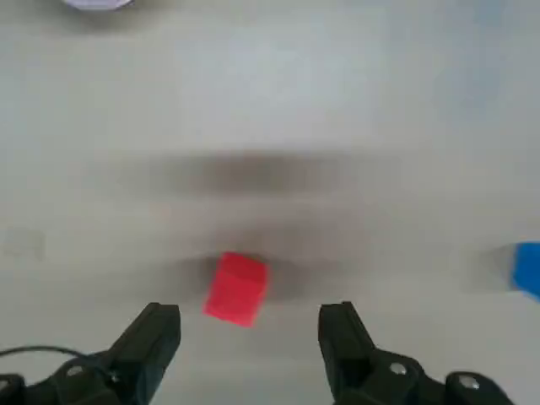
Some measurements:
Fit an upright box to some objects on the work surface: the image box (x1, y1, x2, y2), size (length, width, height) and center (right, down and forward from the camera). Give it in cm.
- red block: [204, 252, 267, 327]; [3.6, 3.4, 3.6]; [-2.3, 5.8, 23.1] cm

